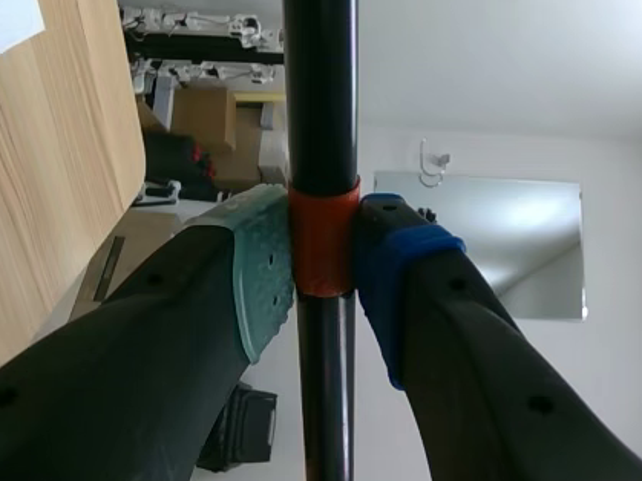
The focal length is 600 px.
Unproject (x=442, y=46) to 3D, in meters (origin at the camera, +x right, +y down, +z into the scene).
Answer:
(0.412, -0.662, 1.977)

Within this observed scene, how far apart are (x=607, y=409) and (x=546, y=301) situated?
489mm

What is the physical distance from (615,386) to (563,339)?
27.4 centimetres

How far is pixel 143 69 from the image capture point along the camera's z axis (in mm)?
2011

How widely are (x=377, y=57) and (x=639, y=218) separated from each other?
4.474ft

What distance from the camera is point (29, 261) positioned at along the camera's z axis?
1.649ft

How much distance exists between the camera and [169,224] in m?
2.165

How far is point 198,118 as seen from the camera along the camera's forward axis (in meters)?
2.377

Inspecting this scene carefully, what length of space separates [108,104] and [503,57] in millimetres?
1703

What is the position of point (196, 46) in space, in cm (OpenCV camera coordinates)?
(-38.3, -60.2, 186.2)

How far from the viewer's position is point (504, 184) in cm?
257.5

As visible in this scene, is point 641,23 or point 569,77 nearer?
point 641,23

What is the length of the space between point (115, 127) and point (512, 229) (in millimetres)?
2186

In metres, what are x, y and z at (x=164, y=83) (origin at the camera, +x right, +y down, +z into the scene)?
(-0.617, -0.627, 2.409)

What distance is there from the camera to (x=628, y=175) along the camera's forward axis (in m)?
2.516

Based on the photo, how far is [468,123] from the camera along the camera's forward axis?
2.535 metres

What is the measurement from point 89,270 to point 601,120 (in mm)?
2047

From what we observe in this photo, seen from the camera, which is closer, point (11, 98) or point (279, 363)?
point (11, 98)

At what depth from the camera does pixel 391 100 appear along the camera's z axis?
240.3 cm

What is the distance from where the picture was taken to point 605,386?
2.374 metres

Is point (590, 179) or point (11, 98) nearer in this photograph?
point (11, 98)

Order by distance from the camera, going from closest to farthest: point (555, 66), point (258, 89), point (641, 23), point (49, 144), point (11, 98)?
point (11, 98)
point (49, 144)
point (641, 23)
point (555, 66)
point (258, 89)

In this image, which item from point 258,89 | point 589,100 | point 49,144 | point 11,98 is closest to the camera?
point 11,98
